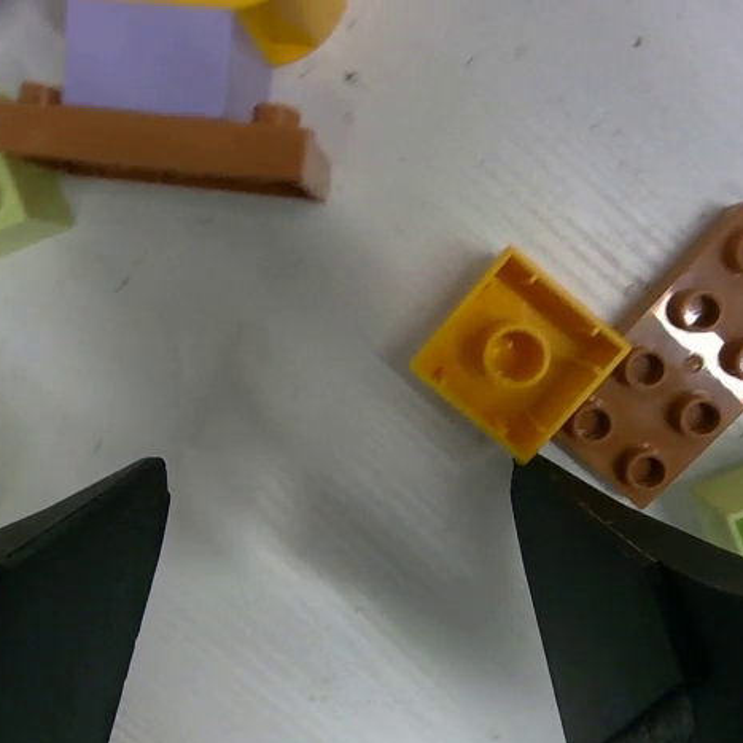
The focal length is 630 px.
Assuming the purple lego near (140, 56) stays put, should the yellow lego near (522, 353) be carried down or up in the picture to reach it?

Up

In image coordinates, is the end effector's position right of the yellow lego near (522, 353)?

No

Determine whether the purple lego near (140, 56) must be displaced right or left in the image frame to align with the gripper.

Right

